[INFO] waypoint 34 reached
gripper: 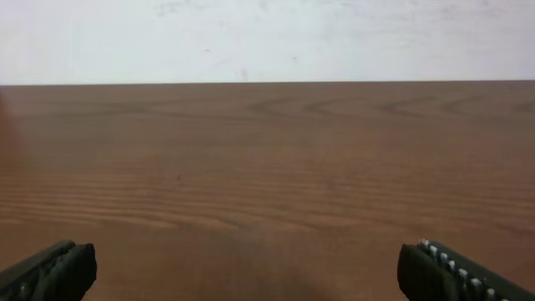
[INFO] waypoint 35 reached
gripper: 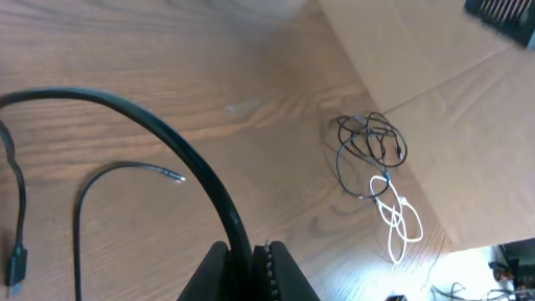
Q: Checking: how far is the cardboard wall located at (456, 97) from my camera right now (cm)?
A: 83.2 centimeters.
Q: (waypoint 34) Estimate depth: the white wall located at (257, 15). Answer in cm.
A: 55.0 centimeters.
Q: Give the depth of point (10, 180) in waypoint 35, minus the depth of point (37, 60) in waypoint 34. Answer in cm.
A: -28.1 centimeters.
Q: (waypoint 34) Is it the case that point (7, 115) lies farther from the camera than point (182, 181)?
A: Yes.
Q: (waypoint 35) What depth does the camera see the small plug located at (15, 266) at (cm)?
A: 29.3 centimeters.
